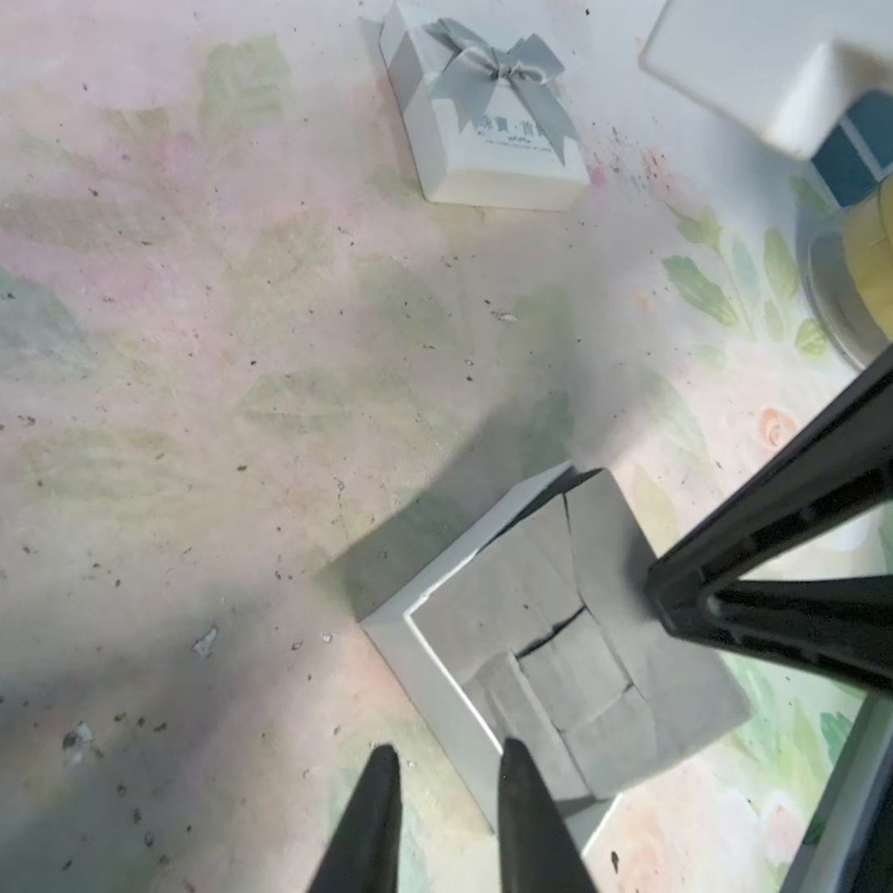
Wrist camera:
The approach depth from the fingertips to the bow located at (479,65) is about 19.6 centimeters.
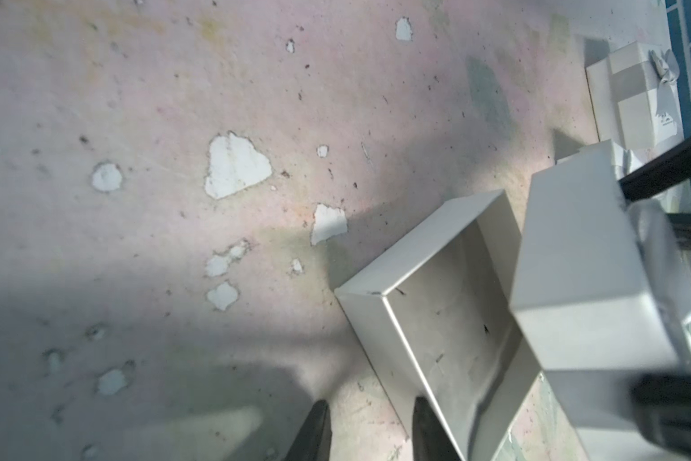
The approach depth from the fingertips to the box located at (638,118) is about 18.2 centimeters.
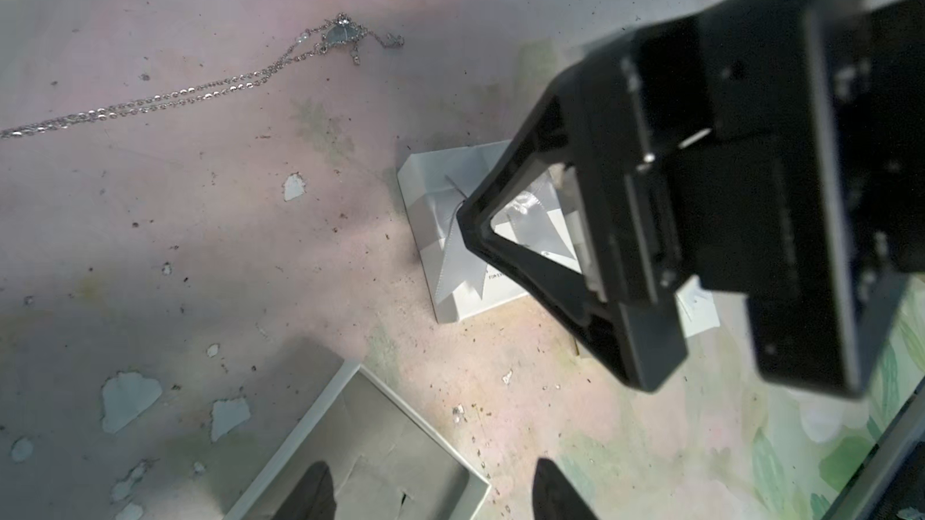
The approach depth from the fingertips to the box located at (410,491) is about 4.2 centimeters.
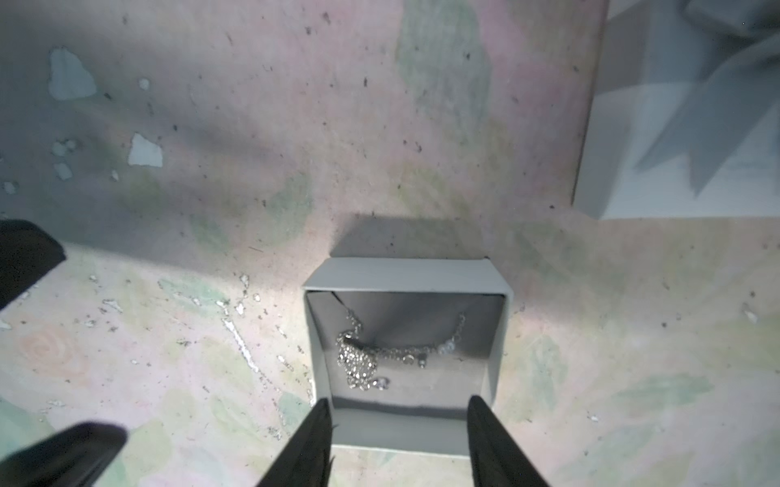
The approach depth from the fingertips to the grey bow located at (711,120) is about 2.8 centimeters.
